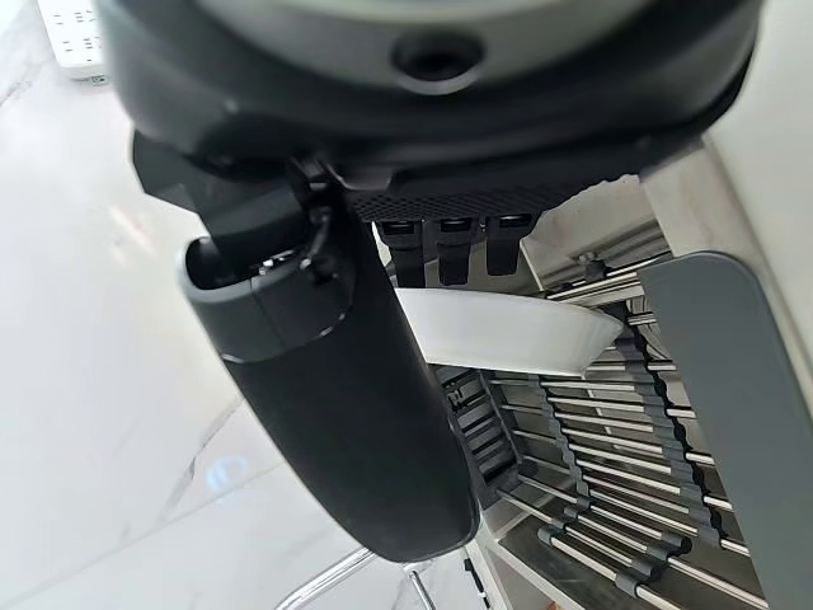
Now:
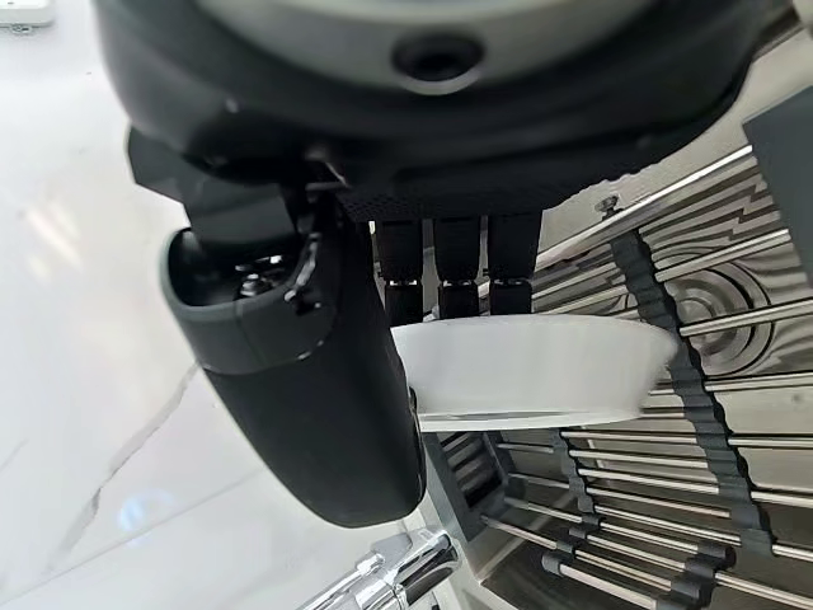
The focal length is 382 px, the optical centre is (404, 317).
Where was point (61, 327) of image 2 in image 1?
[157, 333]
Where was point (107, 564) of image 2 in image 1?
[203, 516]
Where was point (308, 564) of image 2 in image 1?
hidden
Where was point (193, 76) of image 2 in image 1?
on the gripper
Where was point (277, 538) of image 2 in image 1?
hidden
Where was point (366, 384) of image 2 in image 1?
on the gripper
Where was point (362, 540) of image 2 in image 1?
hidden
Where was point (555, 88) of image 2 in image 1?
on the gripper
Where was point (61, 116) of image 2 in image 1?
hidden
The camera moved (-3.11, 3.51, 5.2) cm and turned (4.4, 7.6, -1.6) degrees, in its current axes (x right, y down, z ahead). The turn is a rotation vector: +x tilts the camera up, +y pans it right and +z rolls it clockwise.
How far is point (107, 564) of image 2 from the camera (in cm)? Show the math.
In image 1: (203, 516)
Lens distortion: small
With the camera's turn undone = (203, 516) rotated by (-4.4, -7.6, 1.6) degrees = (114, 568)
Disparity in x = 114 - 107 = 7 px, too small to triangulate
Depth ~ 34.3 cm
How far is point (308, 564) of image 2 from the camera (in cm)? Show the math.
In image 1: hidden, so can't triangulate
Depth ~ 40.7 cm
